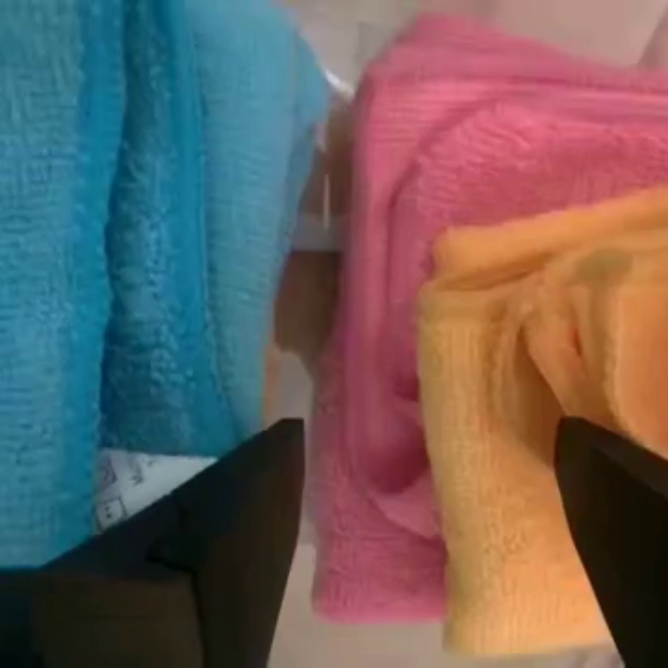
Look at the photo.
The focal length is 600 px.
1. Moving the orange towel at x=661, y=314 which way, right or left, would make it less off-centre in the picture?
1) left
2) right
1) left
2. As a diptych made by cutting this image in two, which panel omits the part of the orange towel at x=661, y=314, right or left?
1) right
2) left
2) left
